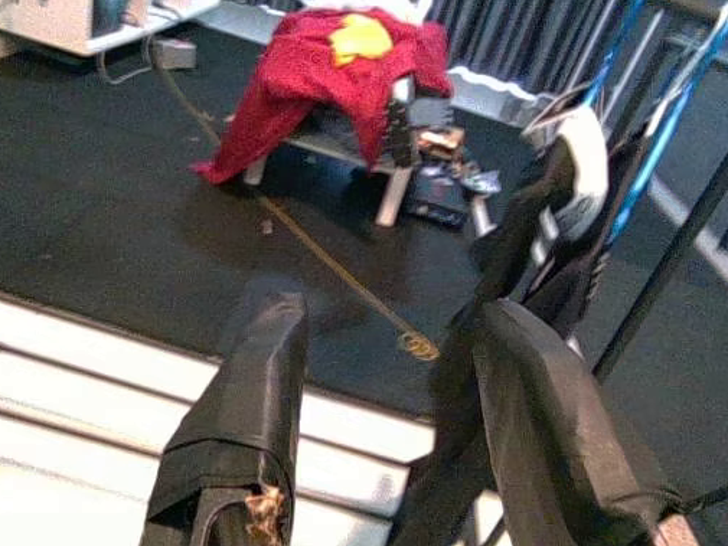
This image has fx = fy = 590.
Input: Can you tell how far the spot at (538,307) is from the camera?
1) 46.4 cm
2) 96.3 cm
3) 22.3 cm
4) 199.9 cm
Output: 1
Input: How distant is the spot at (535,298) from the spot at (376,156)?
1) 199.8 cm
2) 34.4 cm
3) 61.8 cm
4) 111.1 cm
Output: 4
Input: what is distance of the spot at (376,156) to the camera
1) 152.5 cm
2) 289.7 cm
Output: 1
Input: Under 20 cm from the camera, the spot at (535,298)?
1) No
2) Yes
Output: 1
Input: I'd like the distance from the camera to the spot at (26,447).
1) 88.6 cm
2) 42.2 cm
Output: 1
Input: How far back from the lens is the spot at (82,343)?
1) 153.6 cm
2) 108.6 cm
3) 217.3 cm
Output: 2
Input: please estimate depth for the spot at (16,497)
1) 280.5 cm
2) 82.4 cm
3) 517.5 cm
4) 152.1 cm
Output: 2
